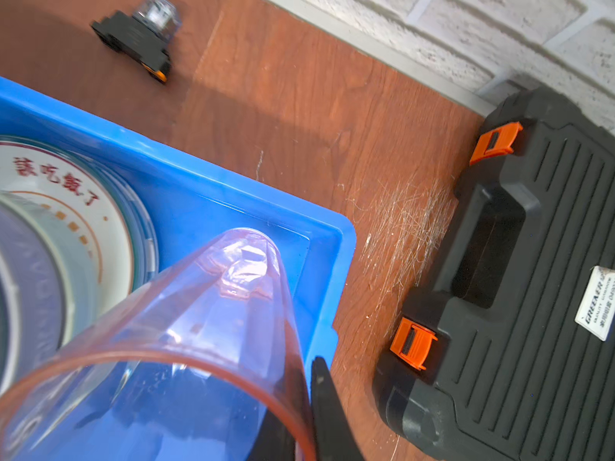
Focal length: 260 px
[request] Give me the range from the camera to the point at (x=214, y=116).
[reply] 27.7 cm
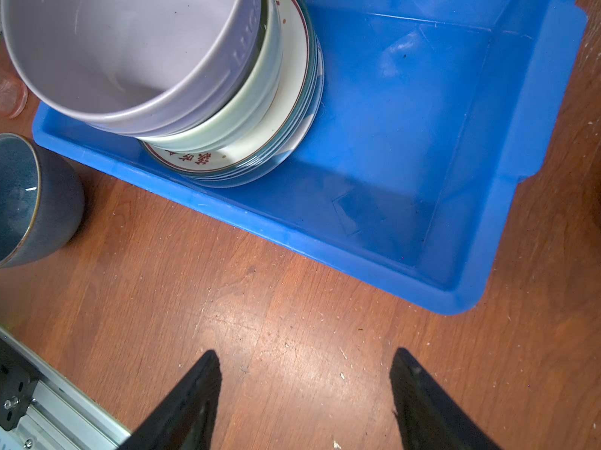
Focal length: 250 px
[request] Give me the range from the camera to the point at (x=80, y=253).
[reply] 32.9 cm
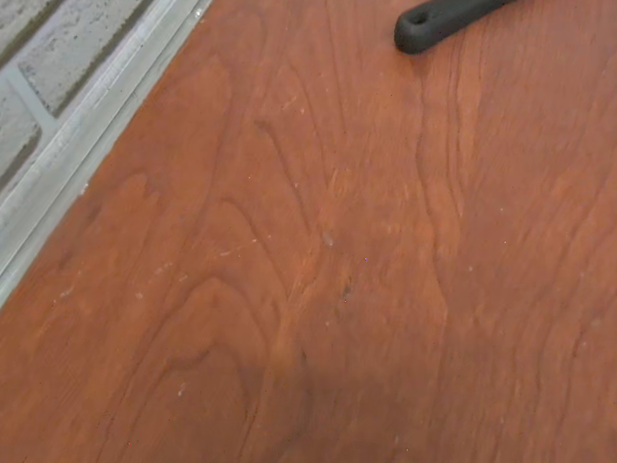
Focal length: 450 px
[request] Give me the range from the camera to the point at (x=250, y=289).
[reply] 19.9 cm
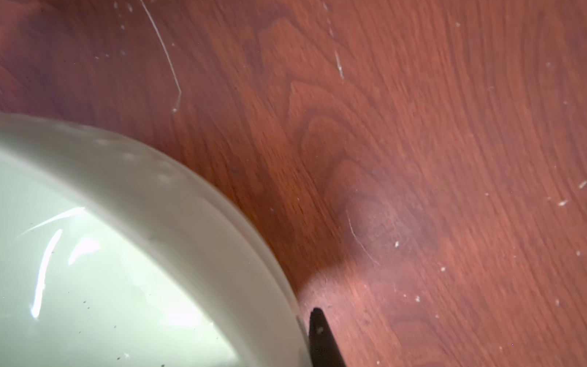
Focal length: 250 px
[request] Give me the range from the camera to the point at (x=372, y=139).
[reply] 10.2 cm
